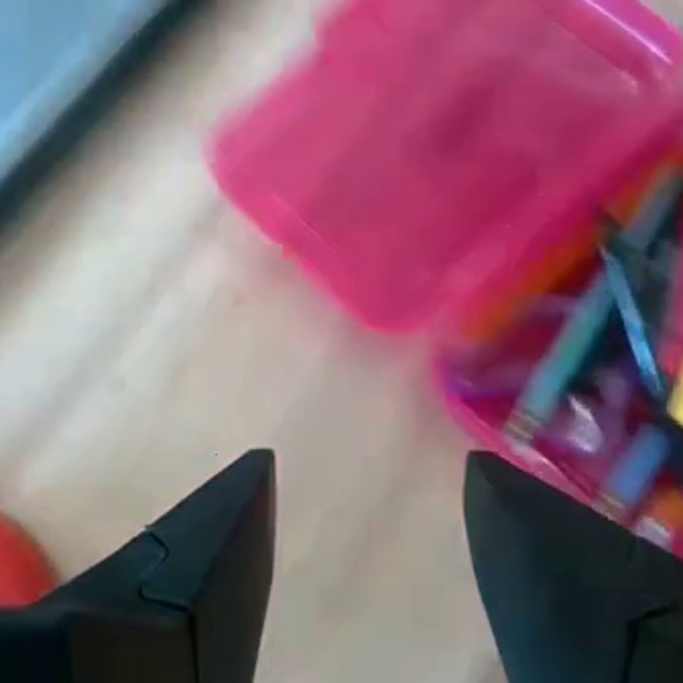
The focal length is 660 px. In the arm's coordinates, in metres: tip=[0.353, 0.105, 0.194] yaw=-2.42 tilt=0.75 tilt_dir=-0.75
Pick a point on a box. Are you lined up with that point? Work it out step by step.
Box: at (590, 346)
Spot straight below the gripper: (384, 586)
Error right in the image ~ 0.096 m
Error up in the image ~ 0.100 m
Image right, in the arm's axes = (cos(yaw), sin(yaw)) = (cos(-2.42), sin(-2.42)) = (-0.751, -0.661)
Image up, in the arm's axes = (-sin(yaw), cos(yaw)) = (0.661, -0.751)
Move = error right * image right + error up * image up = 0.096 * (-0.751, -0.661) + 0.100 * (0.661, -0.751) = (-0.006, -0.139) m
New position = tip + move = (0.353, 0.105) + (-0.006, -0.139) = (0.347, -0.034) m
Length of the move = sqrt((-0.006)**2 + (-0.139)**2) = 0.139 m
Lined up (within 0.02 m)? 0.139 >= 0.02, so no
